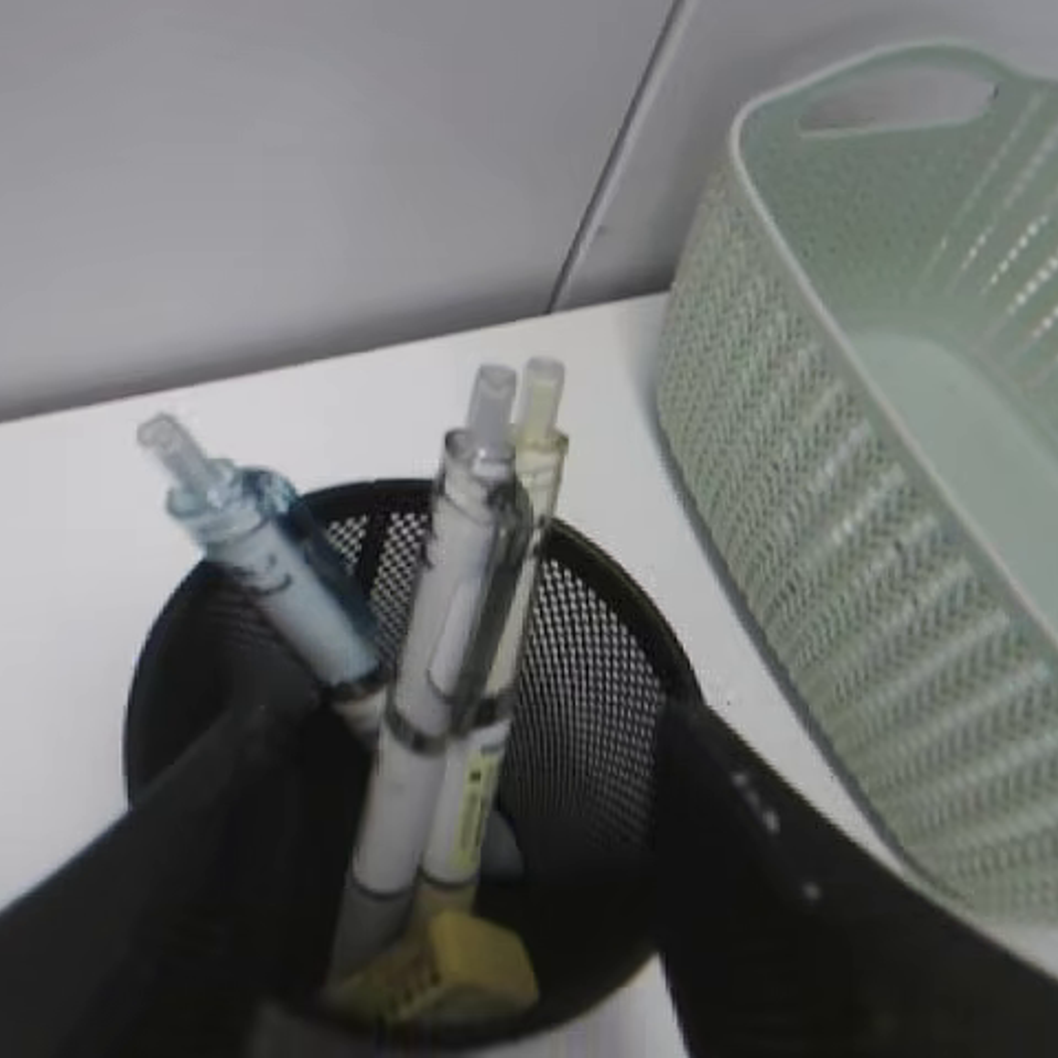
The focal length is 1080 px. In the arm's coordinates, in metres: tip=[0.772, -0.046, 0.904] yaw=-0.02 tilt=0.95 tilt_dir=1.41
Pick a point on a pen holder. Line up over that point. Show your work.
Pen holder: at (602, 662)
Where the gripper would land: (365, 946)
Offset right in the image: about 0.033 m
Offset up in the image: about 0.040 m
Image right, in the arm's axes = (cos(yaw), sin(yaw)) = (cos(-0.02), sin(-0.02)) = (1.000, -0.020)
Image up, in the arm's axes = (-sin(yaw), cos(yaw)) = (0.020, 1.000)
Move = offset right * image right + offset up * image up = 0.033 * (1.000, -0.020) + 0.040 * (0.020, 1.000) = (0.034, 0.039) m
New position = tip + move = (0.772, -0.046) + (0.034, 0.039) = (0.806, -0.007) m
Distance to move = sqrt(0.034^2 + 0.039^2) = 0.052 m
Lined up before the move (within 0.02 m)? 0.052 >= 0.02, so no
